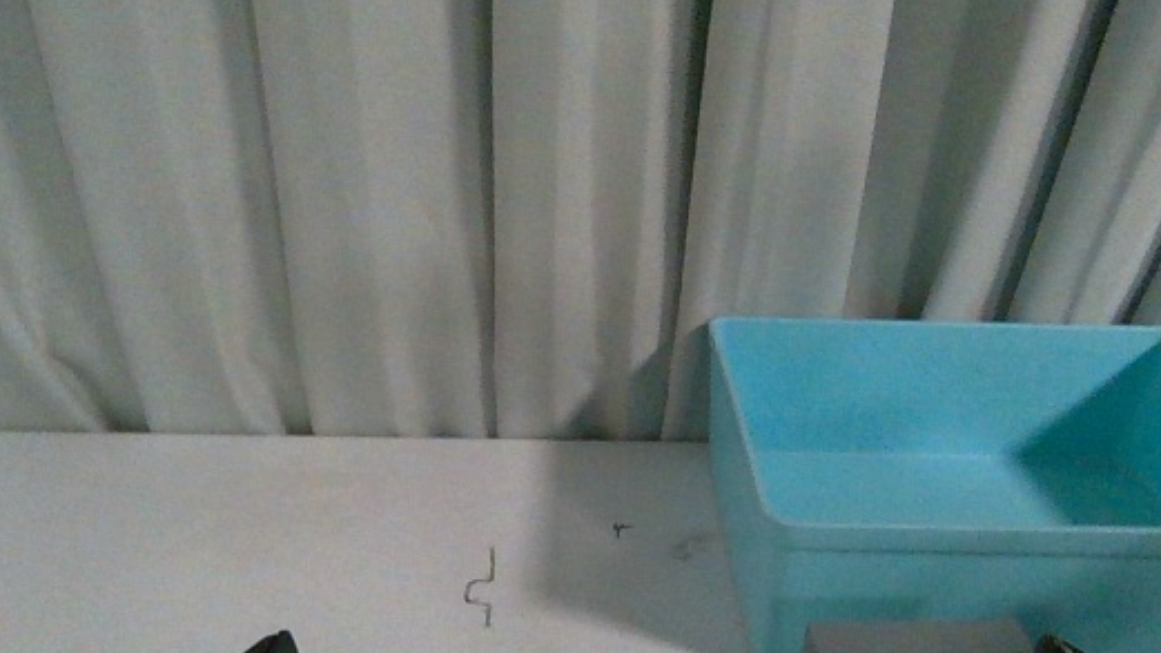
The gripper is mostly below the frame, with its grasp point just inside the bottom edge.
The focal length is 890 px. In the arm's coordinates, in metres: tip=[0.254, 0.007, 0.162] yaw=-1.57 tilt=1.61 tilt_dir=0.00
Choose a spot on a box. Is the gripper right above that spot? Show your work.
Box: pixel (966, 556)
Where the gripper would land: below the picture
Error right in the picture ≈ 0.178 m
Error up in the picture ≈ 0.249 m
Picture right, in the arm's axes = (cos(yaw), sin(yaw)) = (cos(-1.57), sin(-1.57)) = (0.001, -1.000)
Picture up, in the arm's axes = (-sin(yaw), cos(yaw)) = (1.000, 0.001)
Move = error right × picture right + error up × picture up = 0.178 × (0.001, -1.000) + 0.249 × (1.000, 0.001) = (0.249, -0.178) m
New position = tip + move = (0.254, 0.007) + (0.249, -0.178) = (0.503, -0.171) m
Length of the move = √(0.249² + (-0.178)²) = 0.306 m
Lined up (within 0.02 m)? 0.306 ≥ 0.02, so no
